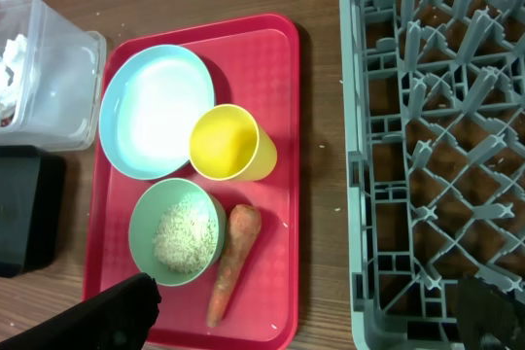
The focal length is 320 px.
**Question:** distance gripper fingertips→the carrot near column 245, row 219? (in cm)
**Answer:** It measures 25.3 cm.

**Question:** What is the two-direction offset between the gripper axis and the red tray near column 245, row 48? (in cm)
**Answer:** It's 7.9 cm left and 5.1 cm up.

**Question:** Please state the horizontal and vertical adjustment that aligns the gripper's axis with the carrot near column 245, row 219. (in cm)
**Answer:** Move the gripper 6.5 cm left and 11.4 cm down.

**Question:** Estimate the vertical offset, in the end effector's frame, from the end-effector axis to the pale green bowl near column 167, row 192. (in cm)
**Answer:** Move the gripper 10.4 cm down.

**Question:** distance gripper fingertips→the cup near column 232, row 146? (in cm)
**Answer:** It measures 29.2 cm.

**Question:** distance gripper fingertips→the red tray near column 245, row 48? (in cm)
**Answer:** It measures 38.2 cm.

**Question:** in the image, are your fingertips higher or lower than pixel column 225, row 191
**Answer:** The fingertips are lower in the image.

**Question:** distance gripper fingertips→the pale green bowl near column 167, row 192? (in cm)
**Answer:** It measures 32.2 cm.

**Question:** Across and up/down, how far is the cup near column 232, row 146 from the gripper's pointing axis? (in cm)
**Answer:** To line the gripper up with the cup near column 232, row 146 in its own frame, it should move 8.5 cm left and 5.1 cm down.

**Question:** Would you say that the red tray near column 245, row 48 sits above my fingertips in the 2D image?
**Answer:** Yes.

